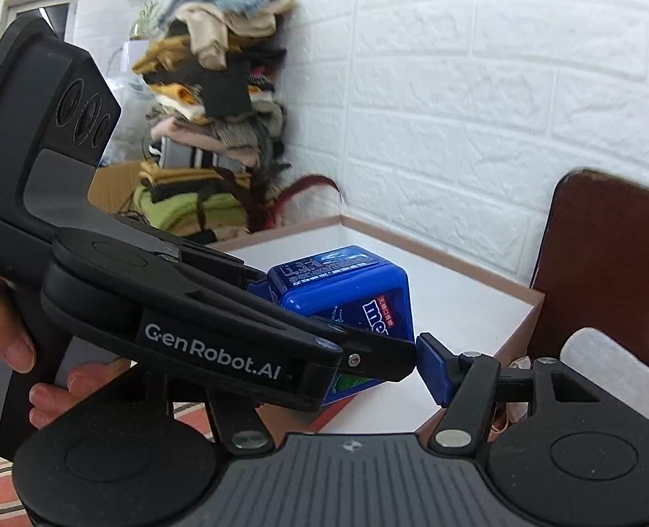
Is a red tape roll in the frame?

No.

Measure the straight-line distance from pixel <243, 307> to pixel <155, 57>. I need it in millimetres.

649 mm.

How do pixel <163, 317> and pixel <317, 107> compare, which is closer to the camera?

Pixel <163, 317>.

